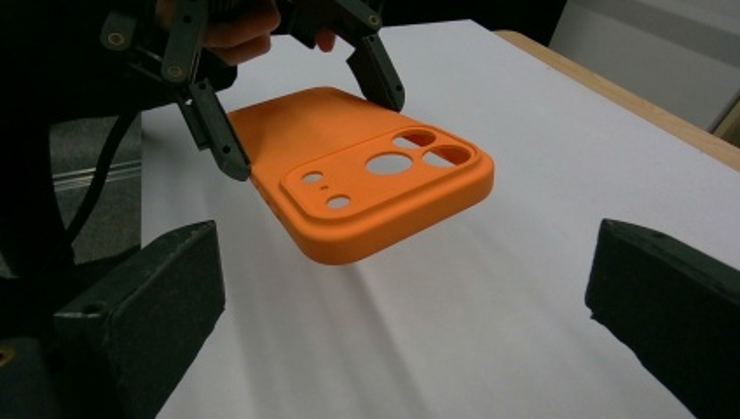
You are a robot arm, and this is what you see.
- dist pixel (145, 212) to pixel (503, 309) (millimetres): 251
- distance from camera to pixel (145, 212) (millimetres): 270
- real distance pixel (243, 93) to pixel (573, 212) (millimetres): 339
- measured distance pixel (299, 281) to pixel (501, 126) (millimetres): 270
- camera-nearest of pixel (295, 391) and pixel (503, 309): pixel (295, 391)
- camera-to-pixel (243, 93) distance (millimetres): 406
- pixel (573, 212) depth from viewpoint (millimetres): 298
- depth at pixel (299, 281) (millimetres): 235
